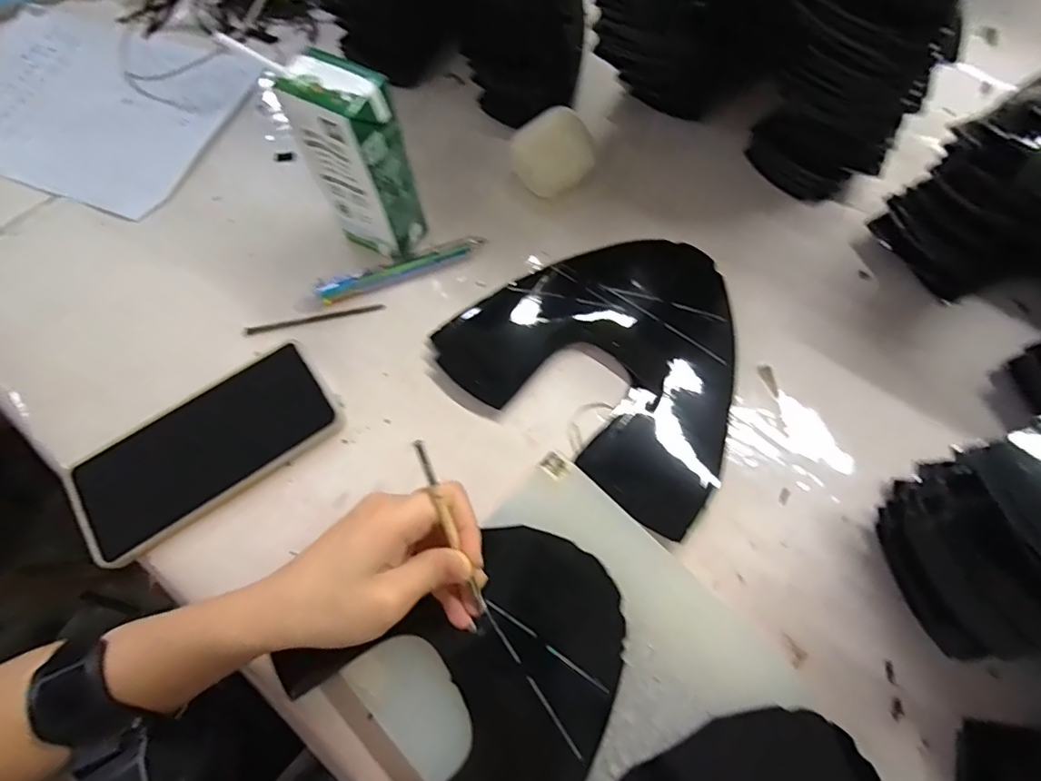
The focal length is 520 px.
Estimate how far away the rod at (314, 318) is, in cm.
38.0
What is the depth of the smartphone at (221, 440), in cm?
33.7
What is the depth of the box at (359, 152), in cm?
34.0
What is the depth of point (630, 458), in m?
0.349
